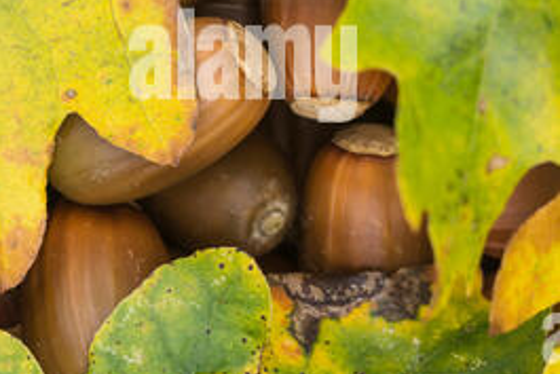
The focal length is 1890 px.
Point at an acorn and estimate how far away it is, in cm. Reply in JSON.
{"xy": [210, 142], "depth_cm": 20.9}
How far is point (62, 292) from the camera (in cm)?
21.0
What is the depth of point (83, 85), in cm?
19.7
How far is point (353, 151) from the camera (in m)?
0.216
